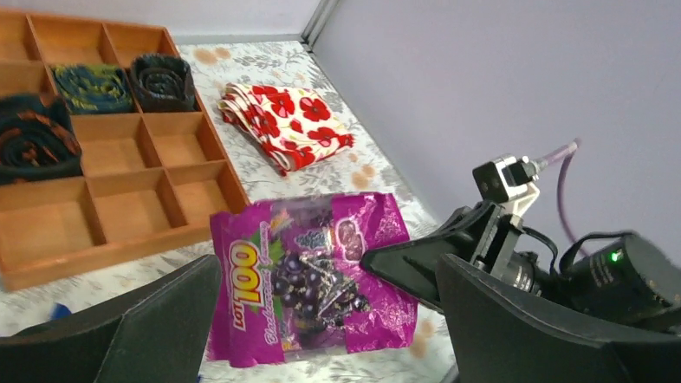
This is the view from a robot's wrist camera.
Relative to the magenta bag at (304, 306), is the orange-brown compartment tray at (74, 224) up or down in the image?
up

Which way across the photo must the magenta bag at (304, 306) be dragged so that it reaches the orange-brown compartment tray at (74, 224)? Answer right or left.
left

